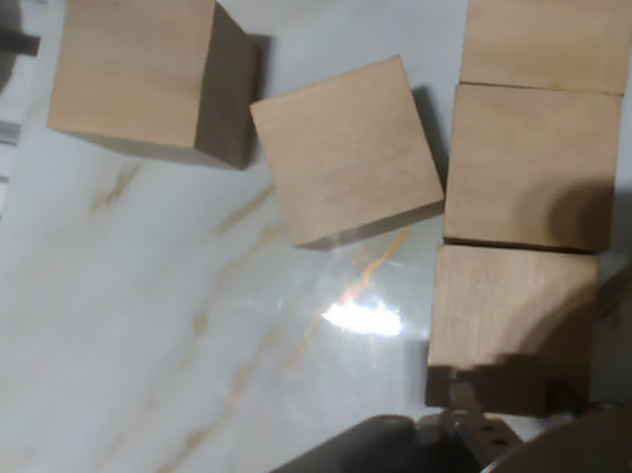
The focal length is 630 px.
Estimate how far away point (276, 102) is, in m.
0.239
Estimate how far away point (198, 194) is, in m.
0.300
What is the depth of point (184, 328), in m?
0.298
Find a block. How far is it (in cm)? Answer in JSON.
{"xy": [339, 127], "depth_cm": 23.7}
